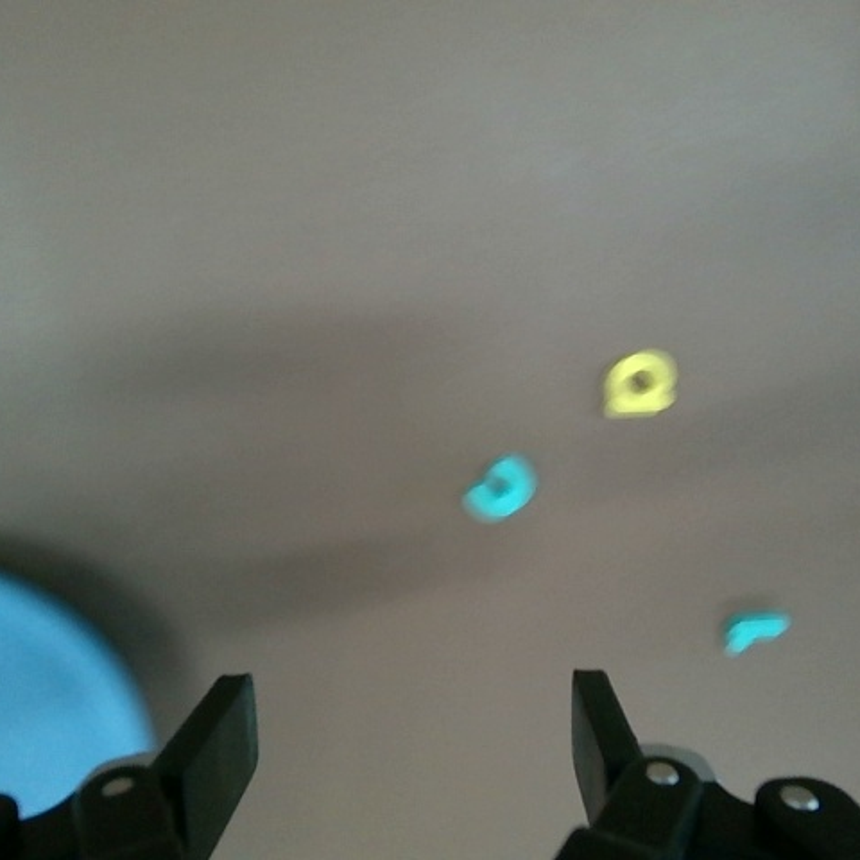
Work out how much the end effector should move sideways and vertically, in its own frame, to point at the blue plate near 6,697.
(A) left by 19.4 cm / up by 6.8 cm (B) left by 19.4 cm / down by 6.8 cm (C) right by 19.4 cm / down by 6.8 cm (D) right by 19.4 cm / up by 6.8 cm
(B)
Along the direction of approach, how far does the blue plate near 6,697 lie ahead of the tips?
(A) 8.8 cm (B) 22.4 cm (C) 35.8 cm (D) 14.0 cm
(D)
